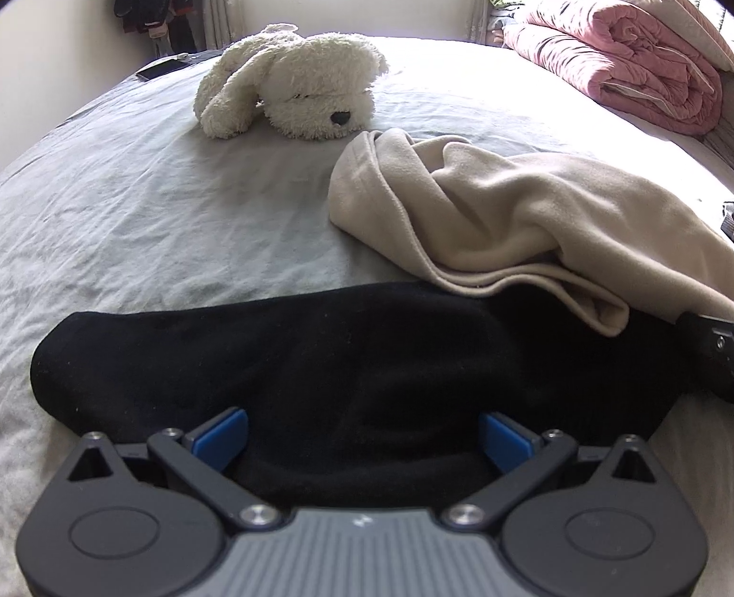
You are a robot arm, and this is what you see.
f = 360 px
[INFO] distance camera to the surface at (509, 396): 130 millimeters
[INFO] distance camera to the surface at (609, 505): 52 millimeters
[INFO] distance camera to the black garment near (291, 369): 152 millimeters
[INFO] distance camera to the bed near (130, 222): 248 millimeters
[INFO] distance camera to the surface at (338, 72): 297 millimeters
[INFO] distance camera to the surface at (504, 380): 133 millimeters
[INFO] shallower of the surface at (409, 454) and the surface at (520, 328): the surface at (409, 454)
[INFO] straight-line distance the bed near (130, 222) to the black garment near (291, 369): 216 millimeters
